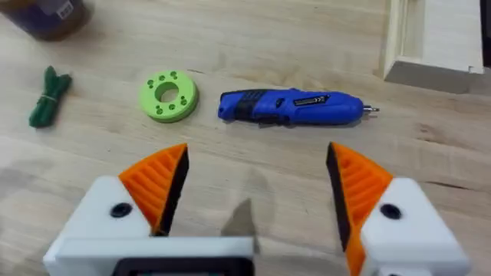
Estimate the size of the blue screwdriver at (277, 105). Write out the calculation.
Actual size: about 22.6 cm
Edge pixels: (219, 104), (374, 108)
Size in pixels = sqrt((374 - 219)^2 + (108 - 104)^2) = 155 px
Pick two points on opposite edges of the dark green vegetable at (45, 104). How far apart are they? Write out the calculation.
Actual size: about 9.2 cm
Edge pixels: (35, 127), (58, 76)
Size in pixels = sqrt((58 - 35)^2 + (127 - 76)^2) = 56 px
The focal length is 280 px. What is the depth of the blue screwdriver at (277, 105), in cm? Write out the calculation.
Distance = focal length * actual size / size in pixels = 280 * 22.6 / 155 = 40.8 cm
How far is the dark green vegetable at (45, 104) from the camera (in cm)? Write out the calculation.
Distance = focal length * actual size / size in pixels = 280 * 9.2 / 56 = 46.0 cm
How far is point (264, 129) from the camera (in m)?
0.42
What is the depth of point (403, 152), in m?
0.39
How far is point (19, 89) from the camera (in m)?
0.48
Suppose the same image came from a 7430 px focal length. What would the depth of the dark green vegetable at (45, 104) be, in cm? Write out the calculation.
Distance = focal length * actual size / size in pixels = 7430 * 9.2 / 56 = 1220.6 cm
